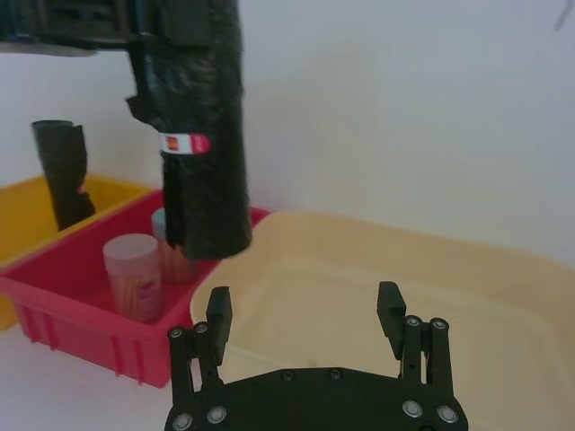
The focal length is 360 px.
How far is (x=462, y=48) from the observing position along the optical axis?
0.305 metres

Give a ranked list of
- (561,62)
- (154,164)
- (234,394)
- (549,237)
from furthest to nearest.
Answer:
1. (154,164)
2. (549,237)
3. (561,62)
4. (234,394)

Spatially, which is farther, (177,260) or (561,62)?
(177,260)

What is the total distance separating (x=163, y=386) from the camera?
28.0cm

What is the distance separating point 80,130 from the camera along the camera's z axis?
16.54 inches

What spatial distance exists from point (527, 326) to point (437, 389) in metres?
0.319

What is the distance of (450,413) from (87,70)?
547 mm

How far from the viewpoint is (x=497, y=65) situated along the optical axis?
300 mm

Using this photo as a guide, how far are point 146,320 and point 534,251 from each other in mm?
389

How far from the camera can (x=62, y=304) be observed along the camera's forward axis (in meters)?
0.265

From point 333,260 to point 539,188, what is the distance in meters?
0.216

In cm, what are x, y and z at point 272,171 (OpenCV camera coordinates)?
(-1.4, -5.3, 42.9)

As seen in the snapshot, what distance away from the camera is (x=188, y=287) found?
15.55 inches

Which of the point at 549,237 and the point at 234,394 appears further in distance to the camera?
the point at 549,237

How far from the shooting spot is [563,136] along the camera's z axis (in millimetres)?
303

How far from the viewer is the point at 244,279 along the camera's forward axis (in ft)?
1.200

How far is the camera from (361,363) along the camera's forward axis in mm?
311

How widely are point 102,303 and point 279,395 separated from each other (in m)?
0.320

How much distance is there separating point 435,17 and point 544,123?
0.432 ft

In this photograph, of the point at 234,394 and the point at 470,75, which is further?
the point at 470,75

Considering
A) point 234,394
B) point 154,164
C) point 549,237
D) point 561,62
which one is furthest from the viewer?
point 154,164

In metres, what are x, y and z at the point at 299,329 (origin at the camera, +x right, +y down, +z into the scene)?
(0.015, 0.109, 0.340)

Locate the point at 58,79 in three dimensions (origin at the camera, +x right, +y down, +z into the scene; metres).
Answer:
(-0.320, -0.194, 0.498)
